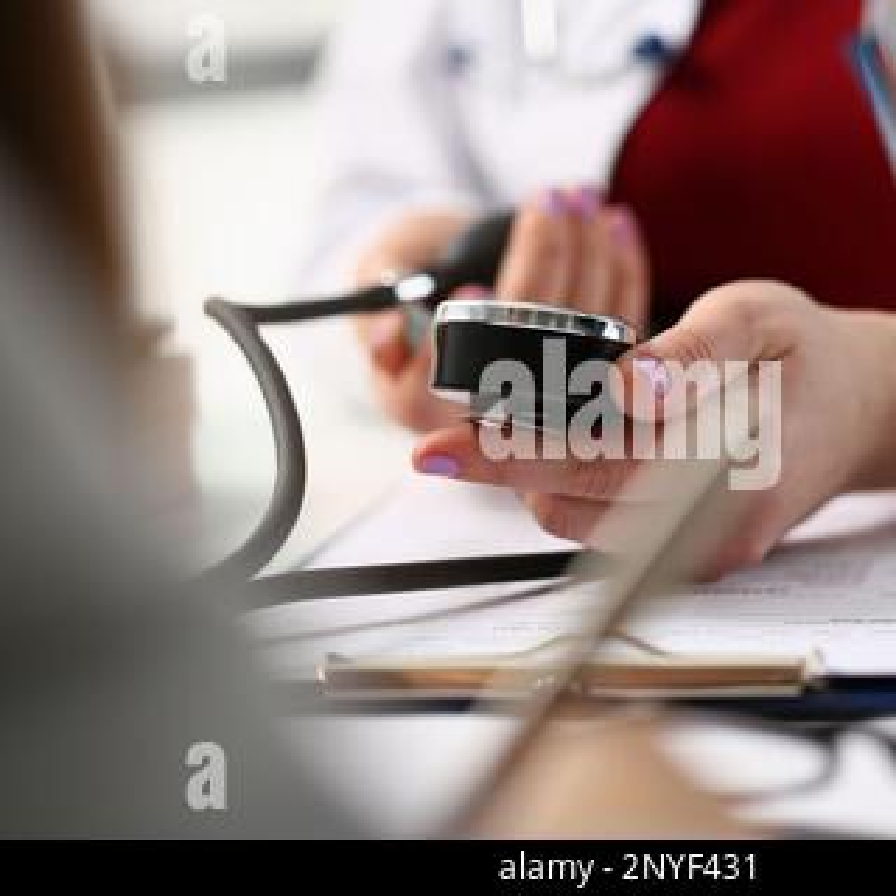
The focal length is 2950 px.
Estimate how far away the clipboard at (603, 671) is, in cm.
71.2
